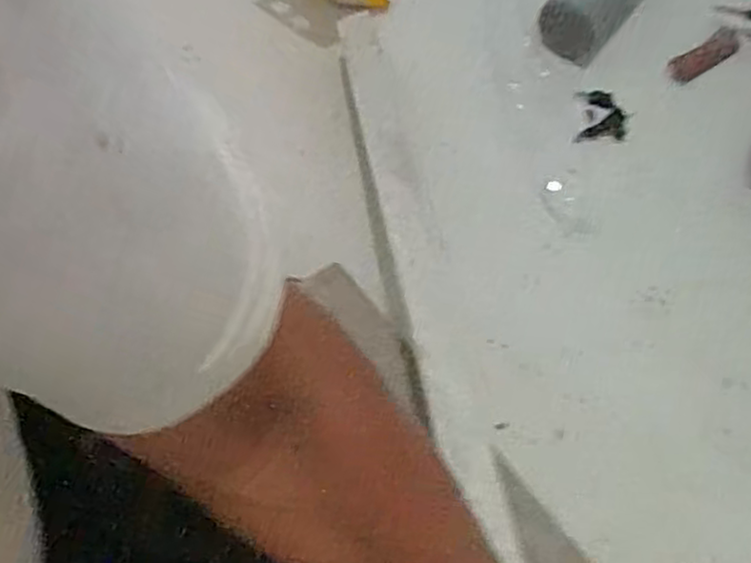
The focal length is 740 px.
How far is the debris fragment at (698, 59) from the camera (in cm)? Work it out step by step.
Edge pixels: (669, 78), (737, 34)
Real size ≈ 10.0 cm
Size in the image = √((737 - 669)² + (78 - 34)²) = 81 px
Distance = focal length × real size / size in the image = 740 × 10.0 / 81 = 91.4 cm
